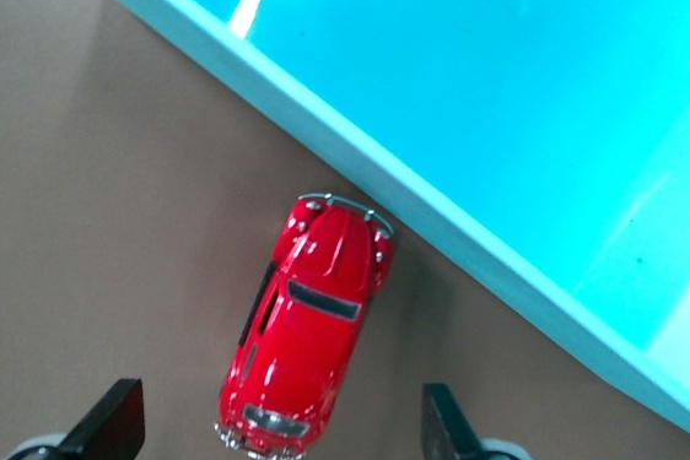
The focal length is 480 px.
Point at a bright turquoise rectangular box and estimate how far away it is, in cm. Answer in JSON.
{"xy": [501, 79], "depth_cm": 21.5}
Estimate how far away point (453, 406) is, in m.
0.131
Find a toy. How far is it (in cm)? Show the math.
Pixel: (332, 256)
Endpoints: (252, 309), (353, 350)
Apparent size = √((353 - 252)² + (350 - 309)²) = 109 px
True size ≈ 4.3 cm
Depth = focal length × true size / apparent size = 480 × 4.3 / 109 = 18.9 cm
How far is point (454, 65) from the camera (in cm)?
21.4
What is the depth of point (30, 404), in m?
0.186
